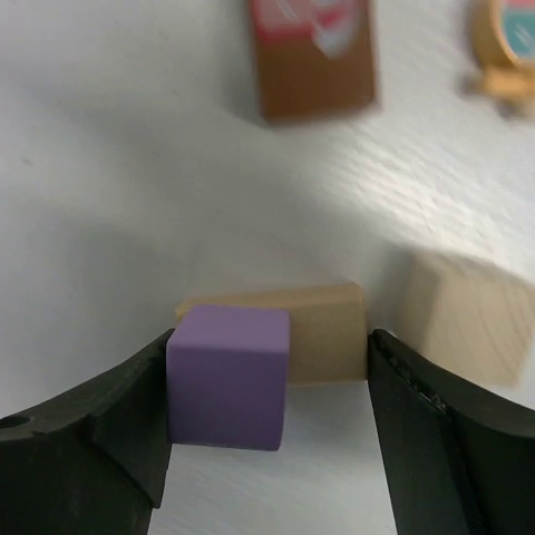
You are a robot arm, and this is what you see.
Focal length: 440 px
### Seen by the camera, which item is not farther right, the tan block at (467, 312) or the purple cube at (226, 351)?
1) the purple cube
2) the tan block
1

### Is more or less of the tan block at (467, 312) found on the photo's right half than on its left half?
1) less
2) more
2

